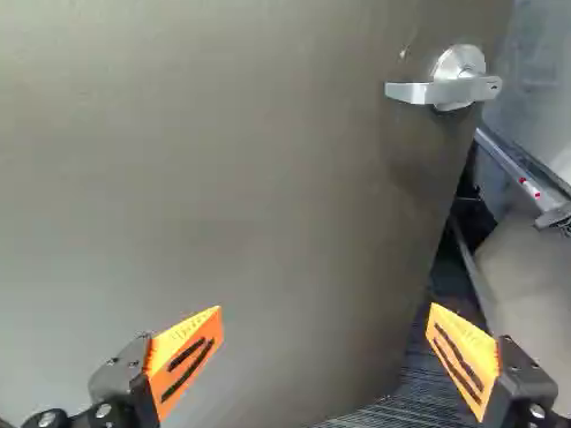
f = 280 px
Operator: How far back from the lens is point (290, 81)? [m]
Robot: 0.344 meters
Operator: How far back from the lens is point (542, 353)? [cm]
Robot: 78.0 centimeters
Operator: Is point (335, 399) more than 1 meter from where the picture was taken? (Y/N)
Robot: N
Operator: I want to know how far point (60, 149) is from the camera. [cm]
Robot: 33.3 centimeters
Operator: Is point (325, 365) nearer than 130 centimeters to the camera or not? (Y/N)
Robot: Y
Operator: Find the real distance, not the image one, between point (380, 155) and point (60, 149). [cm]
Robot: 38.9 centimeters
